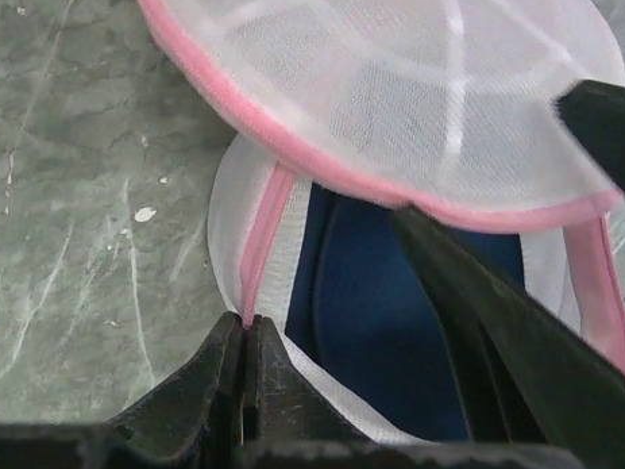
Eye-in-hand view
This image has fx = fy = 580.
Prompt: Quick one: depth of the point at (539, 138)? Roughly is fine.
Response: That's 0.16 m.

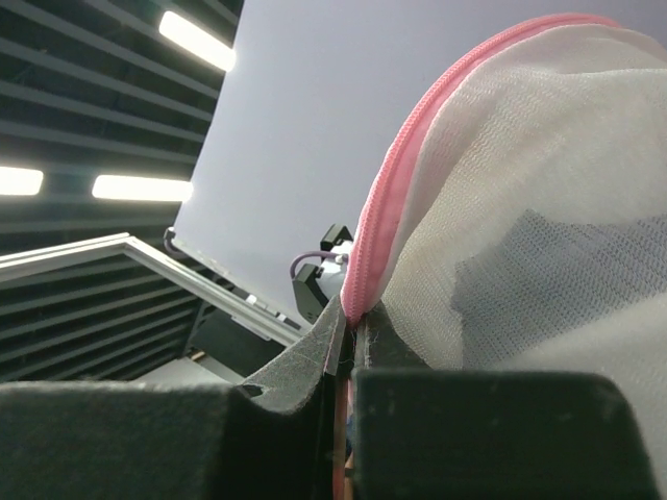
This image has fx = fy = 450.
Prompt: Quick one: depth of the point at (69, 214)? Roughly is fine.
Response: That's 3.02 m.

